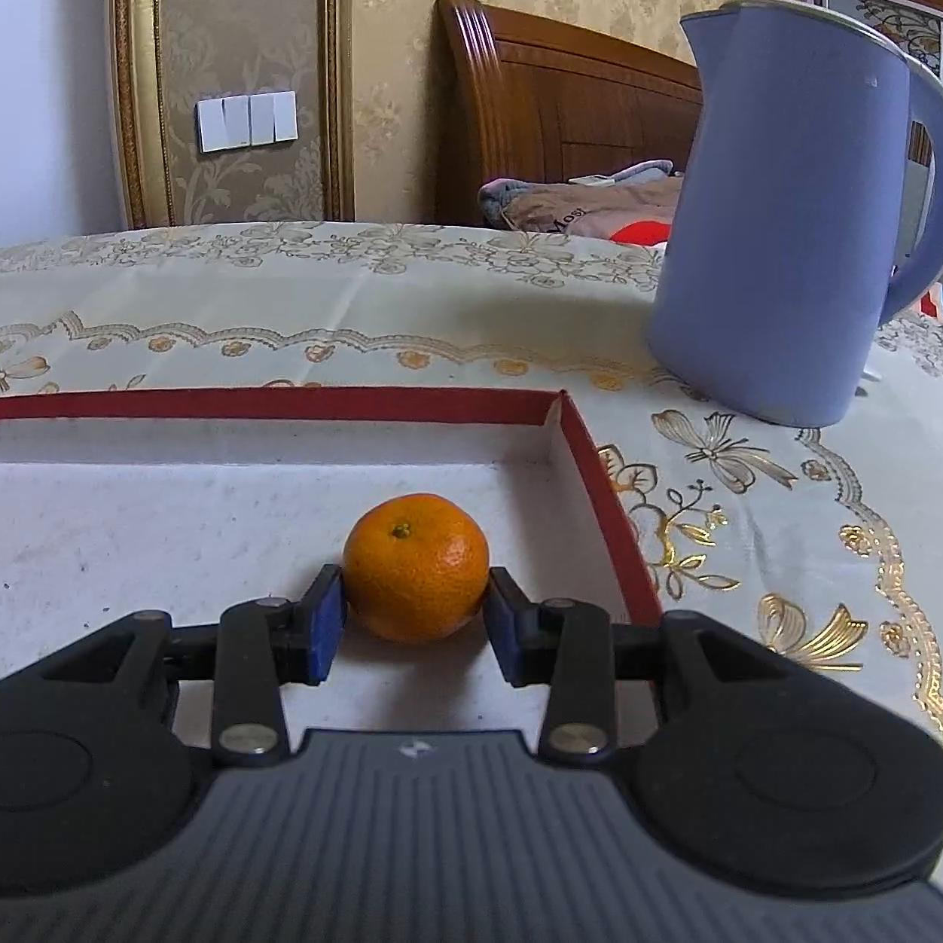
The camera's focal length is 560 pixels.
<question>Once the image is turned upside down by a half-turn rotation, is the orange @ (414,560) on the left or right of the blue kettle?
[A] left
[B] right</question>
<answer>[B] right</answer>
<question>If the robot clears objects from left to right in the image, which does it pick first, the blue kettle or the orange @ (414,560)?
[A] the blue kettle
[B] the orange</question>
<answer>[B] the orange</answer>
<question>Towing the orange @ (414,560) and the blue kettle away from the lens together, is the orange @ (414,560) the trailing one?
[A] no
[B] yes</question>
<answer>[B] yes</answer>
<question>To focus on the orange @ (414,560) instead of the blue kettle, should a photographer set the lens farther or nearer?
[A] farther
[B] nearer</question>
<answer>[B] nearer</answer>
